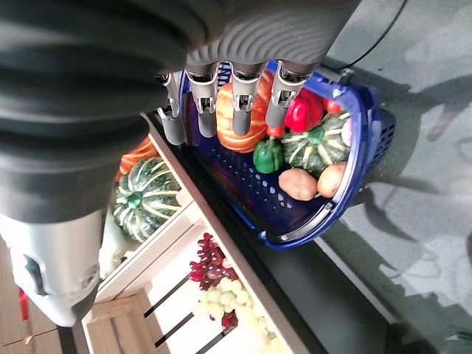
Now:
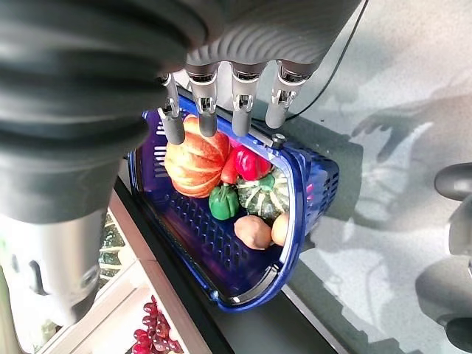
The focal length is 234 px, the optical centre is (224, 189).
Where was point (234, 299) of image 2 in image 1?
[281, 237]
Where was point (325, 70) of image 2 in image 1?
[387, 11]
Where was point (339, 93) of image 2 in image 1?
[403, 37]
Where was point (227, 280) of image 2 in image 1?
[274, 223]
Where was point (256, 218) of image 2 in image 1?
[301, 171]
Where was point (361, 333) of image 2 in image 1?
[398, 287]
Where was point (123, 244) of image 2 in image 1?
[179, 188]
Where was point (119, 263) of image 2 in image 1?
[177, 204]
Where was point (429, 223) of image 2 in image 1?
out of view
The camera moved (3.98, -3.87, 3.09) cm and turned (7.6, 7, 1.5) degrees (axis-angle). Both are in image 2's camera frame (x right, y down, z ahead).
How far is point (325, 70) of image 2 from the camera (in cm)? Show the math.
In image 1: (387, 11)
Lens distortion: small
Corrected for the turn = (387, 11) rotated by (-7.6, -7, -1.5) degrees = (333, 62)
Disparity in x = 333 - 325 = 8 px, too small to triangulate
Estimated depth ≈ 56.8 cm
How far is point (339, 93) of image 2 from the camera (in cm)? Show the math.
In image 1: (403, 37)
Lens distortion: small
Corrected for the turn = (403, 37) rotated by (-7.6, -7, -1.5) degrees = (348, 84)
Disparity in x = 348 - 339 = 9 px, too small to triangulate
Estimated depth ≈ 55.7 cm
